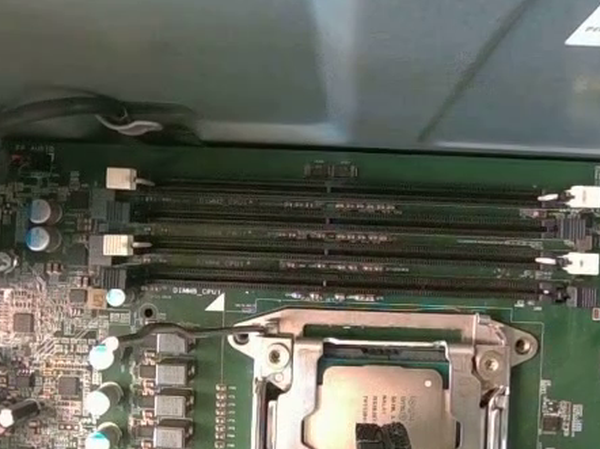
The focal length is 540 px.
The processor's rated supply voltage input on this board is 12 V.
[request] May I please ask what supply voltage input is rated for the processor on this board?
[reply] 12 V
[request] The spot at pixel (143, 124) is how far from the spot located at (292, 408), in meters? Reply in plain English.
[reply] ~0.10 meters
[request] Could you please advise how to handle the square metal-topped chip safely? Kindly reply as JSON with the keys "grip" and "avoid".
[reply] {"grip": "hold it gently by its edges", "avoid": "touching the contacts underneath"}
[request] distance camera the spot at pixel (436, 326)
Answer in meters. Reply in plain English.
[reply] 0.17 meters, roughly.
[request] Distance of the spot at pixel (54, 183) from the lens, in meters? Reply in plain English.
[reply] Approximately 0.19 meters.
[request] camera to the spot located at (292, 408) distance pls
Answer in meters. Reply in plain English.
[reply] Close to 0.17 meters.
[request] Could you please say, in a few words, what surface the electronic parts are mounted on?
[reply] A green circuit board
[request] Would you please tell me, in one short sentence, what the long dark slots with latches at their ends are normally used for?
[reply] They are normally used to hold memory modules.
